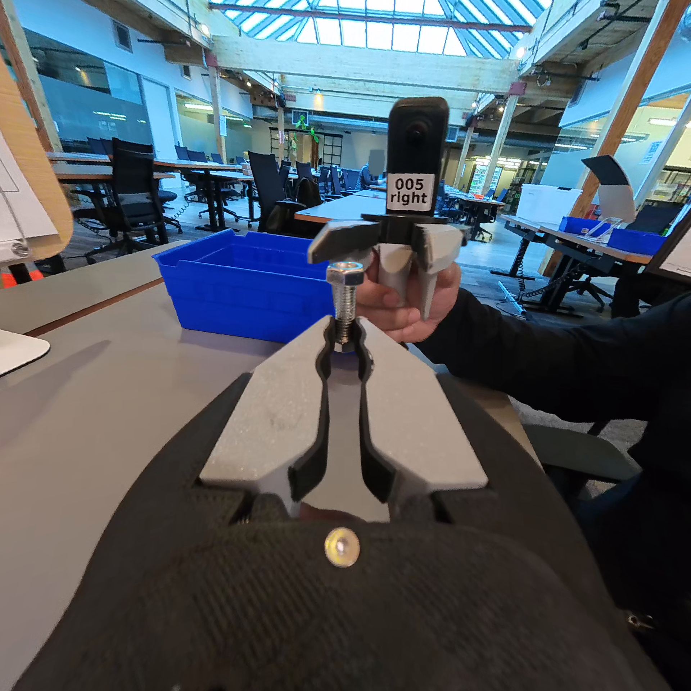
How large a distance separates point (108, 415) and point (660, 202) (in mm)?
6397

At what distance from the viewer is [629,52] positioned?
4215 mm

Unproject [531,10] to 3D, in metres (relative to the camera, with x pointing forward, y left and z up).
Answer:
(4.727, -3.037, 5.460)

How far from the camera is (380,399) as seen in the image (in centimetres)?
8.6

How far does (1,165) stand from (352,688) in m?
0.44

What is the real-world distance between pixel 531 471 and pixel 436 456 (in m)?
0.02

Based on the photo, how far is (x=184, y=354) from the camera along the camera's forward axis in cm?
35.7

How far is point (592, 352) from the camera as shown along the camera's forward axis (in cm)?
32.6

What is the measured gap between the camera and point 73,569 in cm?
16.8

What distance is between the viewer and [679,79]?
3509 millimetres

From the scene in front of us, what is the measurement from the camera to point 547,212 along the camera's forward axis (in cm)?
309.6

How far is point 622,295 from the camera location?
2086 mm

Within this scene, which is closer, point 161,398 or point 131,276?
point 161,398

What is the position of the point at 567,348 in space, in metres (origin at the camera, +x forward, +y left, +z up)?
(0.331, -0.253, -0.003)

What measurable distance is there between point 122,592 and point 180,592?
12 mm

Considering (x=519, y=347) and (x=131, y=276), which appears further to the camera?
(x=131, y=276)

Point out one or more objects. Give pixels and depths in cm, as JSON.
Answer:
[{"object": "silver hex bolt", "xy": [344, 288], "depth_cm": 12.8}, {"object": "grey tabletop", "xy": [112, 374], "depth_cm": 31.3}]

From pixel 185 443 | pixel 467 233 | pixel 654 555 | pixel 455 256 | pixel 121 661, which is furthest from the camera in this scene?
pixel 654 555
